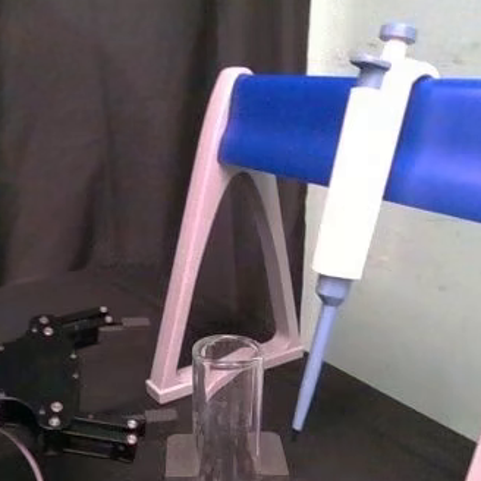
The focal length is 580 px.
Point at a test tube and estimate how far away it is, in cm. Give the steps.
Location: (236, 453)
Edges: (197, 452), (259, 451)
Span in the image = √((259 - 197)² + (452 - 451)²) = 62 px
Actual span ≈ 1.5 cm
Distance = focal length · actual span / span in the image = 580 · 1.5 / 62 = 14.0 cm
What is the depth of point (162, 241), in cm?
85.3
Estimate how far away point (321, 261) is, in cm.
32.2
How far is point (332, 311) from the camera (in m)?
0.336
